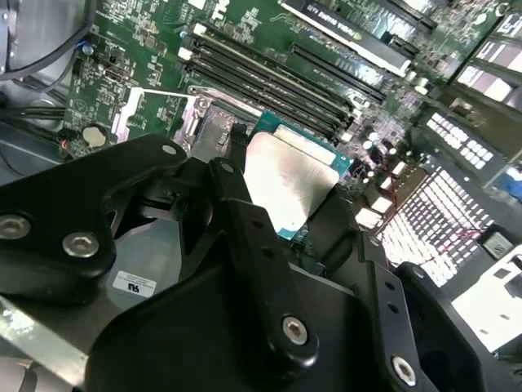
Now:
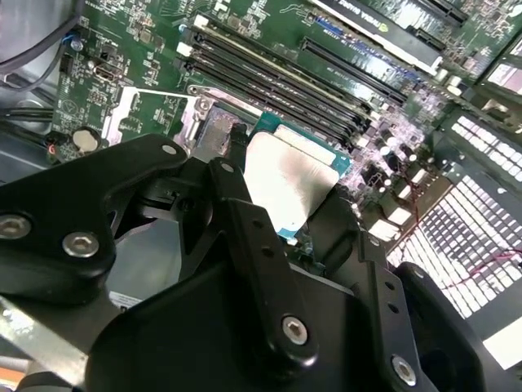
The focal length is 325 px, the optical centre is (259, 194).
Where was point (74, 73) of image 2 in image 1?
[85, 75]
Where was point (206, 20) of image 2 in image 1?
[204, 28]
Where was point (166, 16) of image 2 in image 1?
[169, 24]
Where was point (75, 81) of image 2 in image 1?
[85, 82]
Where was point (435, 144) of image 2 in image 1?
[414, 140]
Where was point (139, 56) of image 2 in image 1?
[143, 60]
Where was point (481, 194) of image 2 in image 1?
[451, 183]
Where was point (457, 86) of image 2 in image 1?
[425, 86]
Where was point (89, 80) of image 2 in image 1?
[98, 81]
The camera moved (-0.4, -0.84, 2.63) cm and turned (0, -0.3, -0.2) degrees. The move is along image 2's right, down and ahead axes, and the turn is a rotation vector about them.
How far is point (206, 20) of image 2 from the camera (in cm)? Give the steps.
Same point in image 1: (204, 28)
Lens distortion: small
With the camera's turn undone = (204, 28) rotated by (0, 0.3, 0.2) degrees = (206, 28)
Shift in y = 28 - 20 = 8 px, too small to triangulate
Depth ≈ 21.5 cm
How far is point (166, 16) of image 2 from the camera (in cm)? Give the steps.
Same point in image 1: (169, 24)
Lens distortion: small
With the camera's turn undone = (169, 24) rotated by (0, 0.3, 0.2) degrees = (171, 24)
Shift in y = 24 - 16 = 8 px, too small to triangulate
Depth ≈ 22.3 cm
